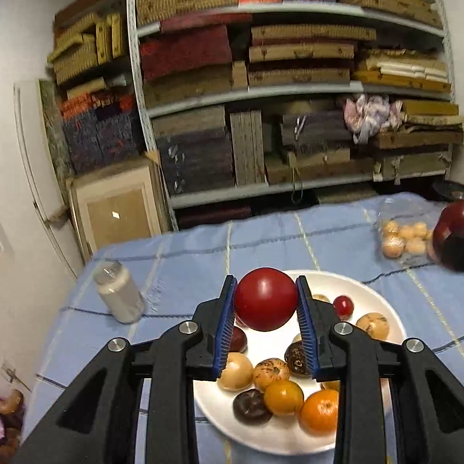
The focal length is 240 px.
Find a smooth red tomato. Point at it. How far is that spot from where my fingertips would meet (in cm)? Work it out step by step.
Where the fingertips would meet: pixel (266, 284), depth ≈ 13.1 cm
Smooth red tomato: pixel (266, 298), depth ≈ 10.3 cm
Ahead = object depth − fingertip depth = 10.3 − 13.1 = -2.8 cm
Right of the fingertips ≈ 0.0 cm
Down from the fingertips ≈ -0.1 cm
Straight-line distance = √(ahead² + right² + down²) = √((-2.8)² + 0.0² + (-0.1)²) = 2.8 cm
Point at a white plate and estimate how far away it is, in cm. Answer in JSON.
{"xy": [367, 299], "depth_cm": 29.6}
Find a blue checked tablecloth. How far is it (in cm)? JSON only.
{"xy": [442, 319], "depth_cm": 26.1}
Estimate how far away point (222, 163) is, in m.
1.243
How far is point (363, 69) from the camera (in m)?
1.037
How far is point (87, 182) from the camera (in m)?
1.074
